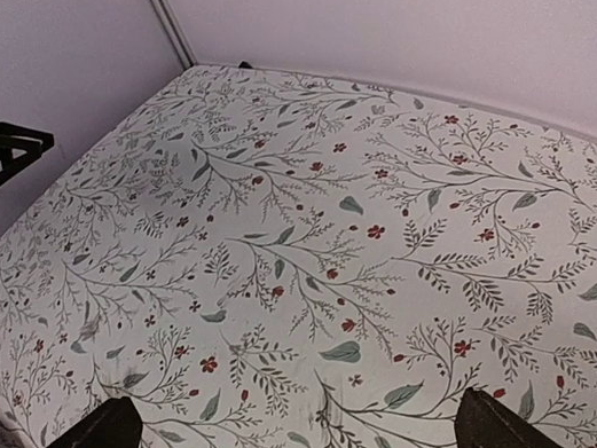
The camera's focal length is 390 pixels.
| range to the point at (x=138, y=15) | 28.6 inches |
| the point at (x=88, y=347) distance from lens | 14.9 inches |
| depth offset the point at (x=132, y=97) relative to the point at (x=523, y=350) | 21.2 inches |
| the point at (x=197, y=79) vs the point at (x=510, y=130) farther | the point at (x=197, y=79) |
| camera-to-point at (x=504, y=204) distance | 13.7 inches |
